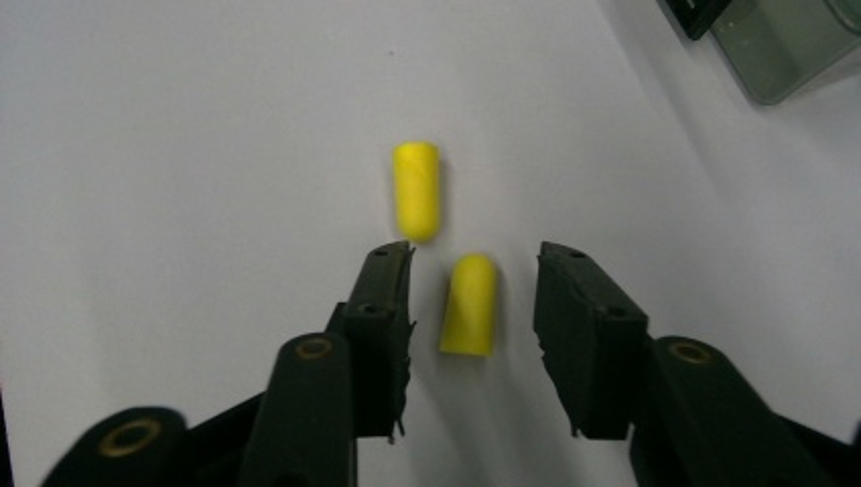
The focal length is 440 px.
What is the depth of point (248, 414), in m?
0.06
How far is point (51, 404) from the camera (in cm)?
11.7
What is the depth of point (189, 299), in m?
0.12
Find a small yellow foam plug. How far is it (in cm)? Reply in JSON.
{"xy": [468, 327], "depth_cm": 10.2}
